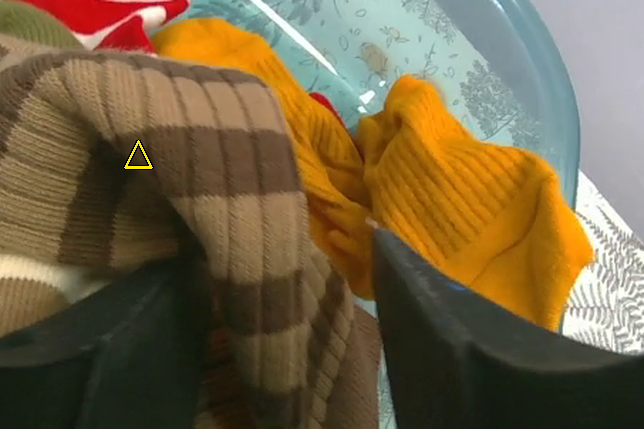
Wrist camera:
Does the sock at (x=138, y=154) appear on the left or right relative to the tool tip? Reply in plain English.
Left.
